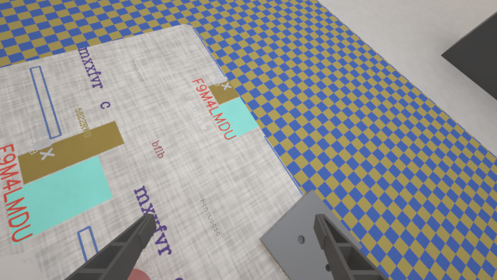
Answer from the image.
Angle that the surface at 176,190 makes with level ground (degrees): 0 deg
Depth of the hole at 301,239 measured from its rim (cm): 0.5 cm
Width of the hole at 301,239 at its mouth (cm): 0.8 cm
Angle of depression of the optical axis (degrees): 65 deg
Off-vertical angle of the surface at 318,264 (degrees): 90 deg
